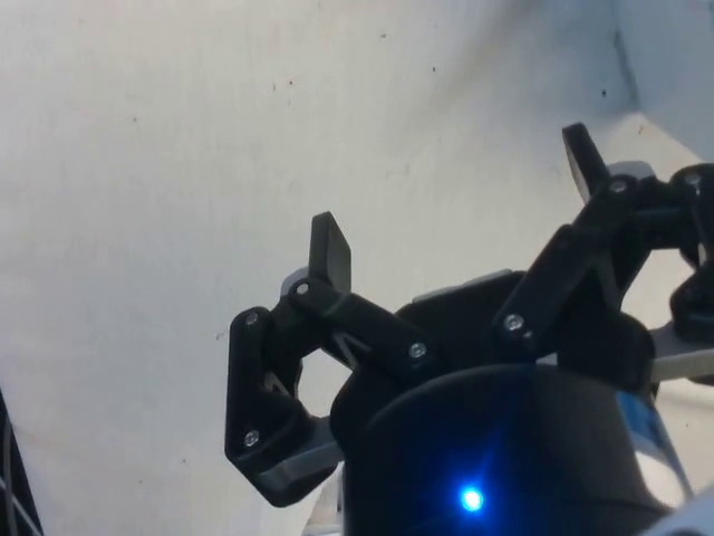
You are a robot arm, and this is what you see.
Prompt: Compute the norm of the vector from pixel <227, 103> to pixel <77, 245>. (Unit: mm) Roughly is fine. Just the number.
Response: 195

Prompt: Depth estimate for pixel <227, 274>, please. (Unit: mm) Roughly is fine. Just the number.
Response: 639

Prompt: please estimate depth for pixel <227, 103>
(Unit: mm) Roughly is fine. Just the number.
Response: 558

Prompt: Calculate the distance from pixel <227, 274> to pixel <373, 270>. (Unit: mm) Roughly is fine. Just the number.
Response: 138

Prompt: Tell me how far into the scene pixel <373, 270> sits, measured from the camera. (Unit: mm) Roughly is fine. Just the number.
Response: 644

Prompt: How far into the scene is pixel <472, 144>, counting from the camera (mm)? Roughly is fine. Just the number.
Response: 584

